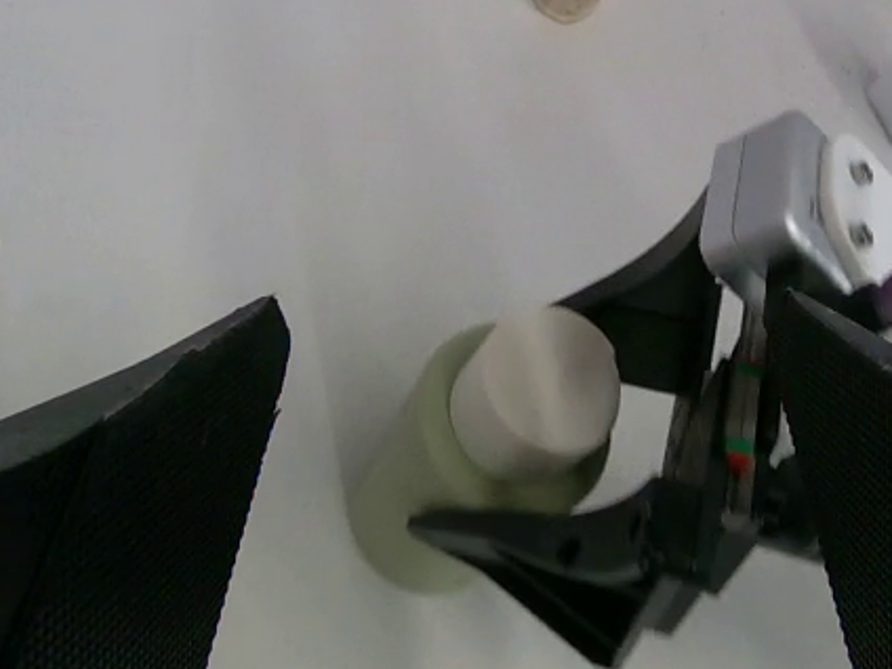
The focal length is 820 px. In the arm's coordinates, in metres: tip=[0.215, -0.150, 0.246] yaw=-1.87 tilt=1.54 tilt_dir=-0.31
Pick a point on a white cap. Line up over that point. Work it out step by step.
White cap: pixel (537, 390)
Spot straight below the gripper: (332, 607)
Error right in the picture ~ 0.035 m
Error up in the picture ~ 0.035 m
Picture right, in the arm's axes = (cos(yaw), sin(yaw)) = (cos(-1.87), sin(-1.87)) = (-0.295, -0.956)
Picture up, in the arm's axes = (-sin(yaw), cos(yaw)) = (0.956, -0.295)
Move = error right * picture right + error up * picture up = 0.035 * (-0.295, -0.956) + 0.035 * (0.956, -0.295) = (0.023, -0.044) m
Target = tip + move = (0.215, -0.150) + (0.023, -0.044) = (0.238, -0.194) m
Distance to move = sqrt(0.023**2 + (-0.044)**2) = 0.050 m
Lined up before moving (within 0.02 m)? 0.050 >= 0.02, so no
